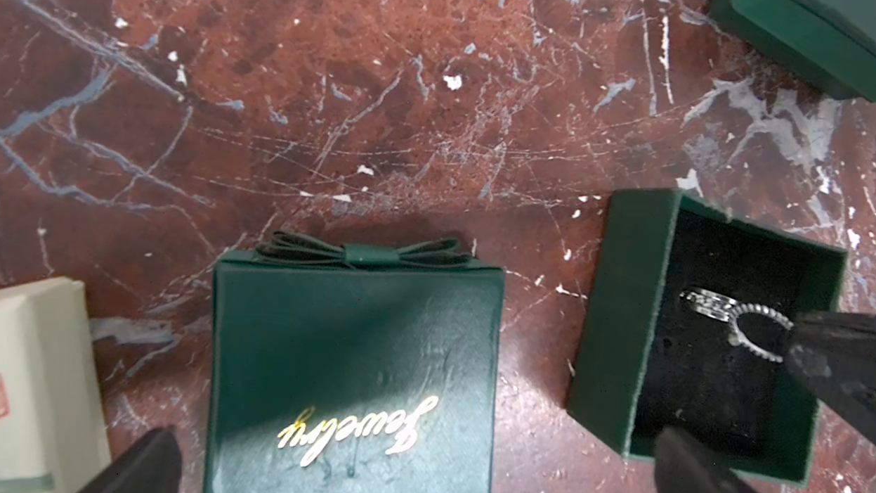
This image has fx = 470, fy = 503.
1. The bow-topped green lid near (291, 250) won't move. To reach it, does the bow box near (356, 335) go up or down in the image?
up
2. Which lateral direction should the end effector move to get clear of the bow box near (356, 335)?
right
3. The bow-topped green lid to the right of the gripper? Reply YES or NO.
NO
